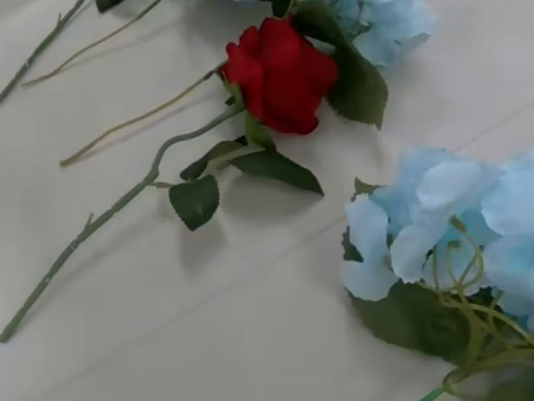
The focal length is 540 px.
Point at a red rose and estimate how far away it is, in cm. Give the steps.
Location: (280, 77)
Edge pixels: (238, 43), (317, 107)
Apparent size = sqrt((317 - 238)^2 + (107 - 43)^2) = 102 px
Real size: about 6.7 cm
Distance from the camera = focal length * real size / apparent size = 540 * 6.7 / 102 = 35.5 cm
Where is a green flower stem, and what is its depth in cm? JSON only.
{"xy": [92, 226], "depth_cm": 41.1}
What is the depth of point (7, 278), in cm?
42.6
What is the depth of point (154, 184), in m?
0.407
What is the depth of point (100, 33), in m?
0.537
